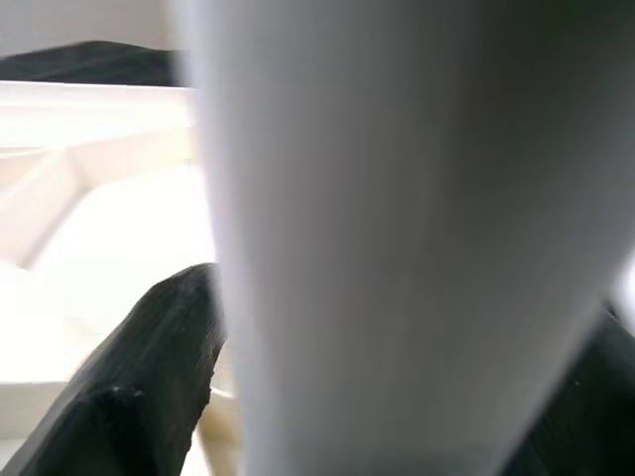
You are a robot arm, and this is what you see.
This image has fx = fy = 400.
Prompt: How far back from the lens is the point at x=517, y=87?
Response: Around 38 millimeters.

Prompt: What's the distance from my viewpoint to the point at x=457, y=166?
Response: Roughly 40 millimeters.

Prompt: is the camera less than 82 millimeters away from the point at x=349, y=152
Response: yep

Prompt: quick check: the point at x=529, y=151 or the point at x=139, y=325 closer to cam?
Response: The point at x=529, y=151 is closer to the camera.

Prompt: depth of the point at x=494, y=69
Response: 37 millimeters or so.

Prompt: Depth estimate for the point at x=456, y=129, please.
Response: Roughly 38 millimeters from the viewpoint.

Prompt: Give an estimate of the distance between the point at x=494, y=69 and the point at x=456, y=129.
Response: Roughly 6 millimeters in a straight line.

